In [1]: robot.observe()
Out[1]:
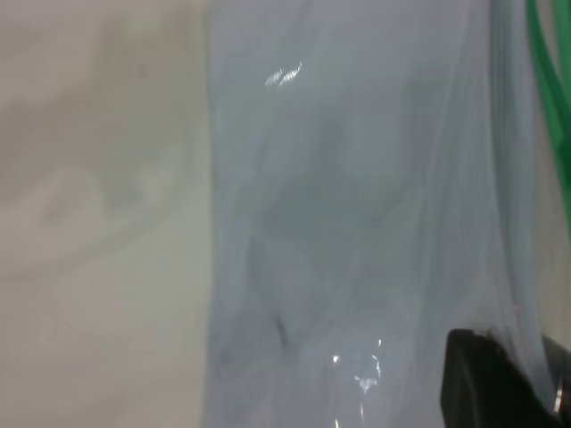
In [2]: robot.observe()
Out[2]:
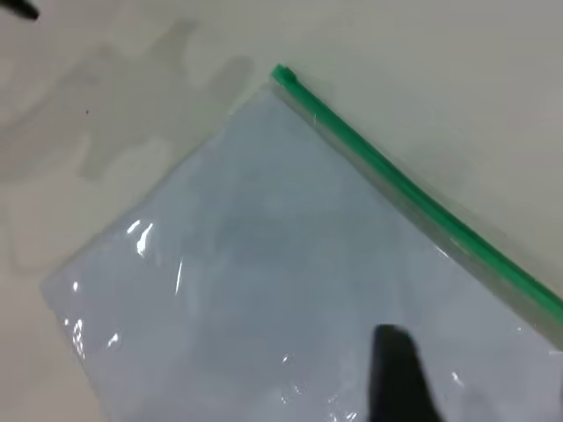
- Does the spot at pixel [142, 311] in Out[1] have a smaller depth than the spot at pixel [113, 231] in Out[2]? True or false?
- true
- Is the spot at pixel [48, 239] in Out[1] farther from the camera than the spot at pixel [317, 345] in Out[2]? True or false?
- true
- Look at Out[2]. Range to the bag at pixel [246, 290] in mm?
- 322 mm
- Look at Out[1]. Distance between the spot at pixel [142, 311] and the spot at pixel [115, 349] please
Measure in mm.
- 26 mm
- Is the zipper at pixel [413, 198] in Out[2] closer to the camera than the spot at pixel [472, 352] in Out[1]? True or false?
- false
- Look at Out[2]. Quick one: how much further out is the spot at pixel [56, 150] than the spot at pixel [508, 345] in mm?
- 167 mm
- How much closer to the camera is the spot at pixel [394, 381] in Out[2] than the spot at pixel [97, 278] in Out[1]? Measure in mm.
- 237 mm
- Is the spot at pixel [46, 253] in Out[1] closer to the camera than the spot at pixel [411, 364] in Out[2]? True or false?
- false
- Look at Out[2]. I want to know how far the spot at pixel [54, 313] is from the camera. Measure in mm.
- 368 mm
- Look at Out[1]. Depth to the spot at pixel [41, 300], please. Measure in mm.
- 348 mm
